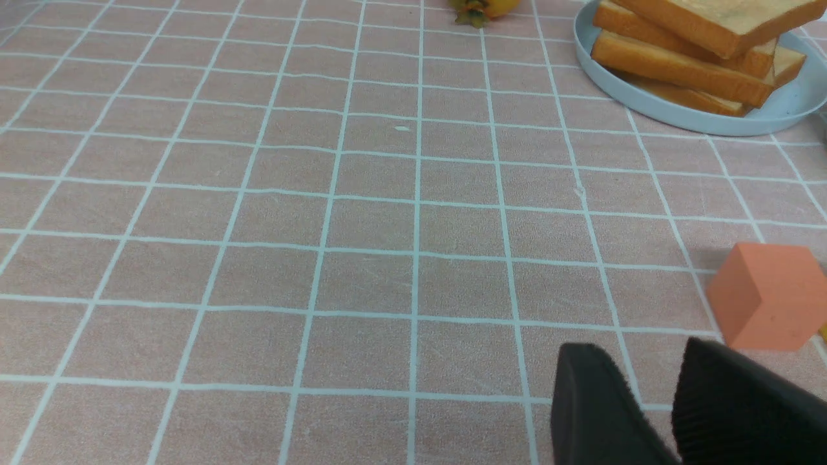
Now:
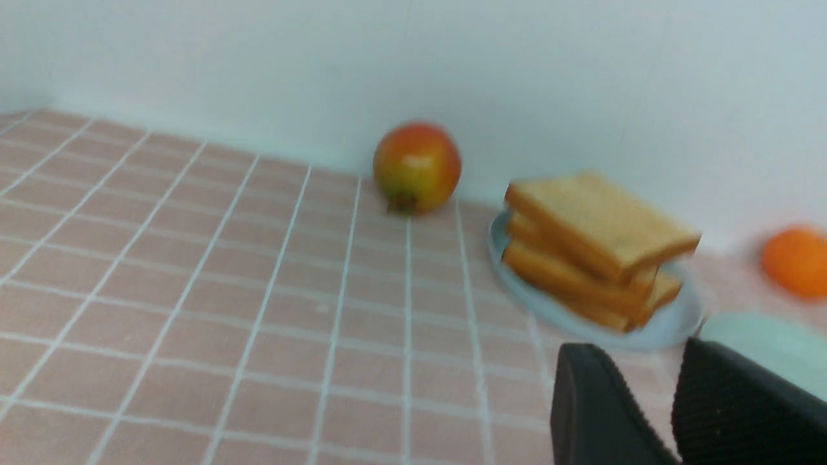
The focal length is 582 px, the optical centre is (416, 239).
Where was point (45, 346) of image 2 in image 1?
[142, 188]
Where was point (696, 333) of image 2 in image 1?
[820, 111]
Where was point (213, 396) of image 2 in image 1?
[308, 218]
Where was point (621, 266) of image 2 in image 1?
[736, 34]
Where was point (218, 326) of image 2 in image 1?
[301, 155]
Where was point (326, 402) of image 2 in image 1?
[419, 215]
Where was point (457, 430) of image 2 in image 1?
[557, 230]
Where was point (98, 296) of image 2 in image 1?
[180, 138]
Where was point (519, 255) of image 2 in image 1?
[611, 46]
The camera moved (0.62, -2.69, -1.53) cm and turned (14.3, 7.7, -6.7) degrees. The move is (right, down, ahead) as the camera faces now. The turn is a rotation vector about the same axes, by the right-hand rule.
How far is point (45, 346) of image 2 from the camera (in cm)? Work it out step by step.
Match in image 1: (142, 188)
Lens distortion: small
Corrected for the turn = (142, 188) rotated by (-14.3, -7.7, 6.7) degrees = (38, 296)
Shift in y = 296 - 346 = -50 px
Pixels from centre = 296 - 239 = 57 px
Depth = (focal length * move down - pixels from centre * move ahead) / shift = (582 * (-2.69) - 57 * (-1.53)) / (-50) = (-1565.58 - (-87.21)) / (-50) = -1478.37 / (-50) = 29.6 cm
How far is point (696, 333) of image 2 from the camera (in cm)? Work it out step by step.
Match in image 1: (820, 111)
Lens distortion: small
Corrected for the turn = (820, 111) rotated by (-14.3, -7.7, 6.7) degrees = (712, 301)
Shift in y = 301 - 333 = -32 px
Pixels from centre = 301 - 239 = 62 px
Depth = (focal length * move down - pixels from centre * move ahead) / shift = (582 * (-2.69) - 62 * (-1.53)) / (-32) = (-1565.58 - (-94.86)) / (-32) = -1470.72 / (-32) = 46.0 cm
